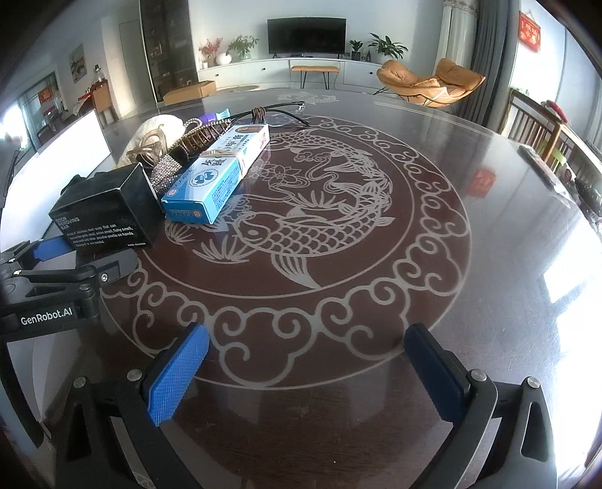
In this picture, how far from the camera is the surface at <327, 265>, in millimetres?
137 millimetres.
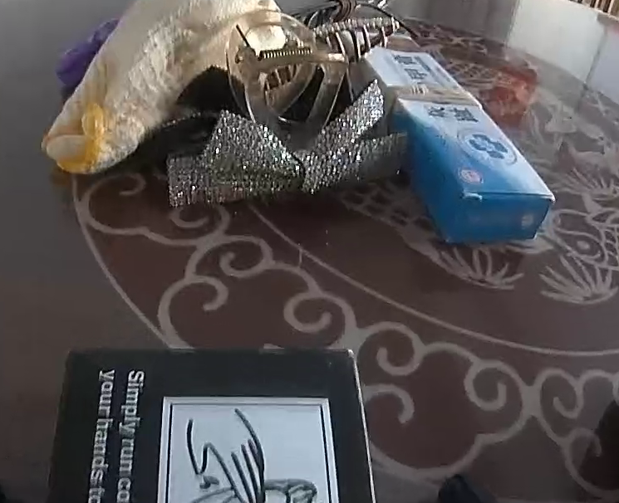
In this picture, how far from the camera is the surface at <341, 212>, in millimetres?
196 millimetres.
